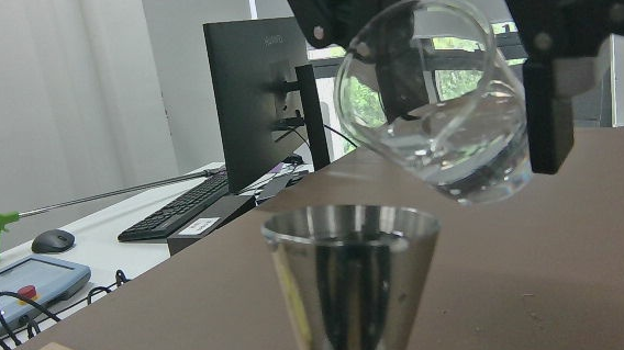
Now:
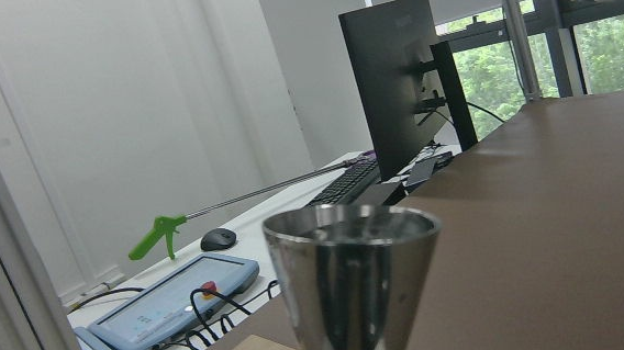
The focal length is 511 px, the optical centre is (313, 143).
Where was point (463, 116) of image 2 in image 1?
[319, 138]
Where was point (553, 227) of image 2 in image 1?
hidden
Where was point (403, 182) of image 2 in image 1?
[256, 196]
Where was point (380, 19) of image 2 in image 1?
[248, 34]
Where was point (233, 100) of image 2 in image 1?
[101, 95]
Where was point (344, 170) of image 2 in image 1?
[204, 179]
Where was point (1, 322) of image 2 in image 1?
out of view
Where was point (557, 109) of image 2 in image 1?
hidden
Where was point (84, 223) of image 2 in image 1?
out of view
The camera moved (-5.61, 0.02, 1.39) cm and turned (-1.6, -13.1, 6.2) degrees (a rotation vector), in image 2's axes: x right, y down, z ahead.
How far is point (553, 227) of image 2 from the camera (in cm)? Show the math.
Match in image 1: hidden, so can't triangulate
Estimated depth ≈ 65.7 cm
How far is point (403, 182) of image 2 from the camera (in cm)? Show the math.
Match in image 1: (256, 196)
Lens distortion: small
Without the rotation = (256, 196) rotated by (1.6, 13.1, -6.2) degrees = (378, 181)
Shift in x = 378 - 403 = -25 px
Pixels from centre = 378 - 313 = 65 px
Depth = (focal length · move right - pixels from centre · move ahead) / shift = (511 · (-5.61) - 65 · 1.39) / (-25) = (-2866.71 - 90.35) / (-25) = -2957.06 / (-25) = 118.3 cm
